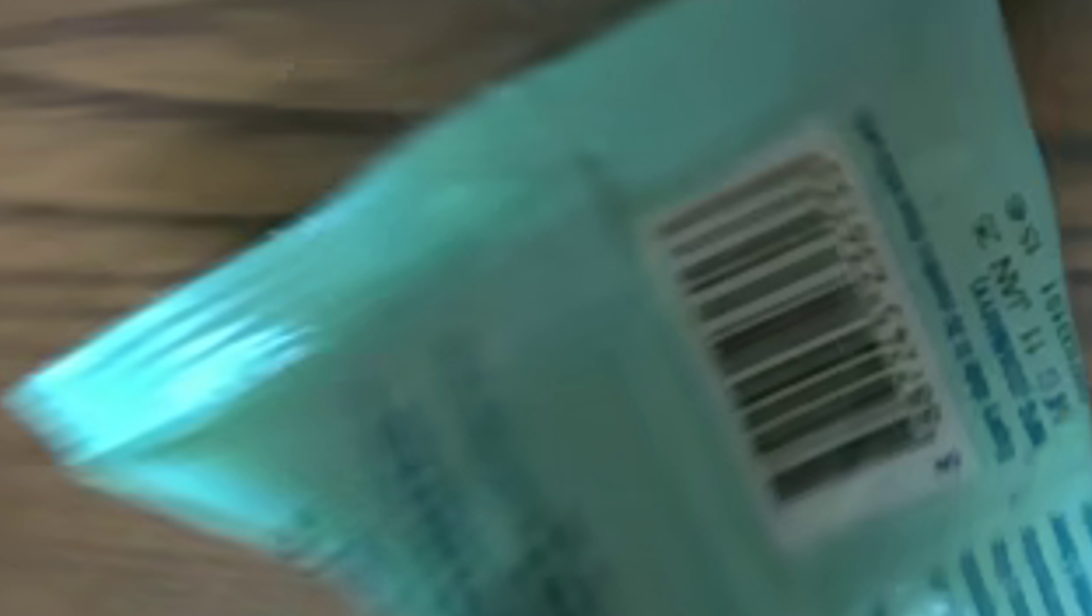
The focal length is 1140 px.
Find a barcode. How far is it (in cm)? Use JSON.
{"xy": [775, 260], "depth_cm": 9.2}
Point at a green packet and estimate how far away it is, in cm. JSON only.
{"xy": [635, 393], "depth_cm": 9.6}
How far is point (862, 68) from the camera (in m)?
0.087
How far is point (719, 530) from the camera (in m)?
0.100
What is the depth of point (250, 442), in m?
0.104
